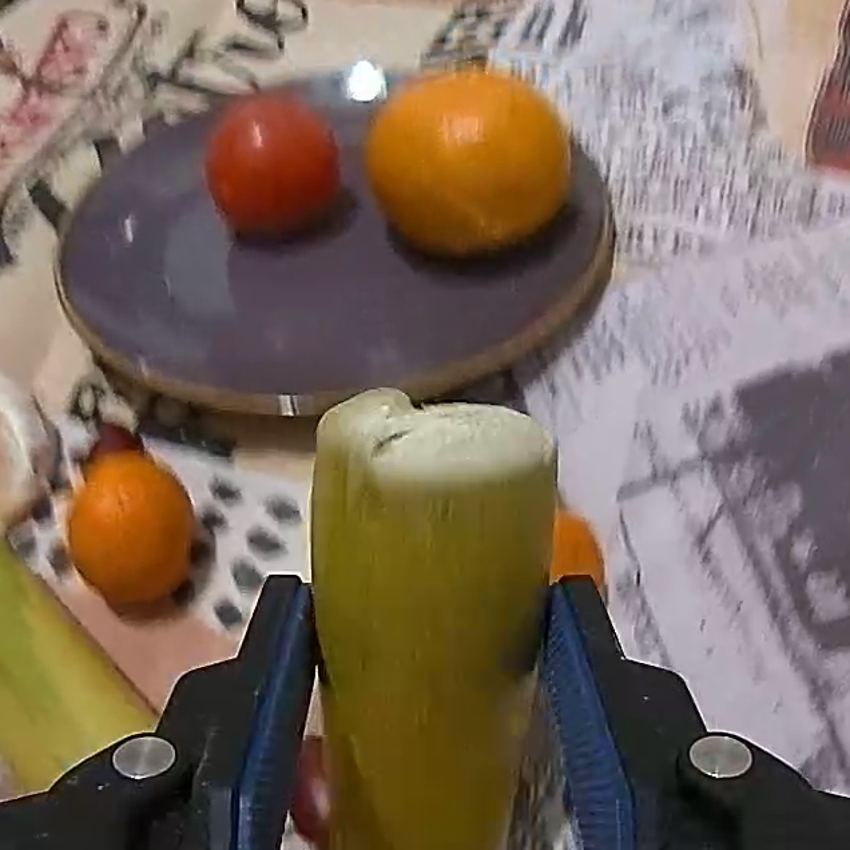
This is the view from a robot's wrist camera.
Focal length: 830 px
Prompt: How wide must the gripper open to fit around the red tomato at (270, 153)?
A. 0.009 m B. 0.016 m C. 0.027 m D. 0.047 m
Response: D

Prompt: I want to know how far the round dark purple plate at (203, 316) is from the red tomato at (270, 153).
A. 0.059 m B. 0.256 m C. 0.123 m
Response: A

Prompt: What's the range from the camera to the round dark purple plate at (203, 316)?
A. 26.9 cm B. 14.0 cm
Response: A

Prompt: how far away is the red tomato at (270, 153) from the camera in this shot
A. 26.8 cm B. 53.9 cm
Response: A

